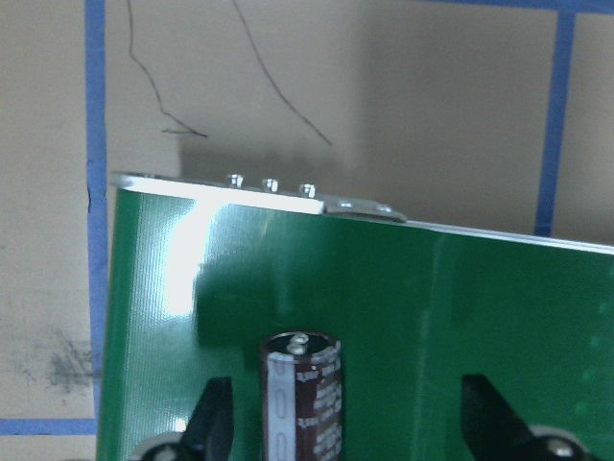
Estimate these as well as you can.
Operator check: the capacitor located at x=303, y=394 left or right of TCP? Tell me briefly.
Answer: For the capacitor located at x=303, y=394, it's left.
